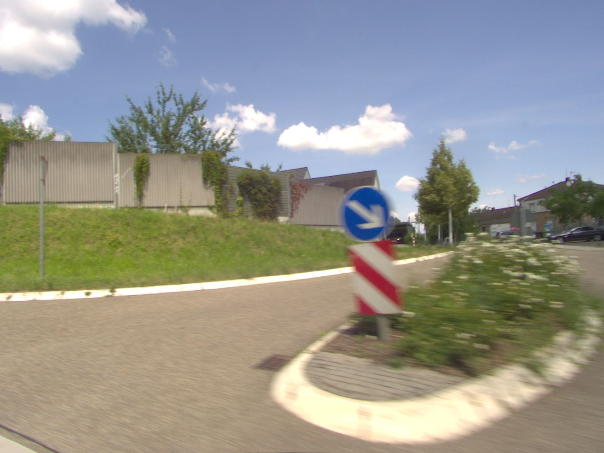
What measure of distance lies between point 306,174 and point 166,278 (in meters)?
42.7

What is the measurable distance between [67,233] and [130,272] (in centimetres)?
615

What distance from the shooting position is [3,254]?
41.6 ft

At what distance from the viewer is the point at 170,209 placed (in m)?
19.0

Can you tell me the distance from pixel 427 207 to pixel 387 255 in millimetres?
27255

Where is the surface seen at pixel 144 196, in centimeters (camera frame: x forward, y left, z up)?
(1870, 807, 150)

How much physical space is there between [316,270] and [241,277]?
9.77ft

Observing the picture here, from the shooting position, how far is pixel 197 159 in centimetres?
1945

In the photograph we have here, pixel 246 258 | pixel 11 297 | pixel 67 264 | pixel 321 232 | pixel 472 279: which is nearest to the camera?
pixel 472 279

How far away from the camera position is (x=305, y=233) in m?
21.3

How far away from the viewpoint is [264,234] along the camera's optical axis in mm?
18867

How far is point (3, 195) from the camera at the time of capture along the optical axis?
17007 mm

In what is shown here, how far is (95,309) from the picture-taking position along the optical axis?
6982 mm

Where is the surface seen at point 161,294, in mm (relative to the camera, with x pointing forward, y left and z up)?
(8610, 3329, -1541)

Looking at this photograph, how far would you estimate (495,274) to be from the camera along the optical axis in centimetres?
569

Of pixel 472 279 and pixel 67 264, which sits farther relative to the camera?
pixel 67 264

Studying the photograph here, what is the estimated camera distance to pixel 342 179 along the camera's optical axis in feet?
150

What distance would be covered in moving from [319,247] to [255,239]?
145 inches

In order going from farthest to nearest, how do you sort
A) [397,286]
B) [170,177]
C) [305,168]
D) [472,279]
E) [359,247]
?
[305,168]
[170,177]
[472,279]
[359,247]
[397,286]

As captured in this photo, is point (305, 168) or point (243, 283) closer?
point (243, 283)

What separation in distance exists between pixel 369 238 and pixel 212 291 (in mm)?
6082

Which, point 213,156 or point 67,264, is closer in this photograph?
point 67,264

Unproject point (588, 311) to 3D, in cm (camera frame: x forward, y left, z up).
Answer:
(573, -432, -123)
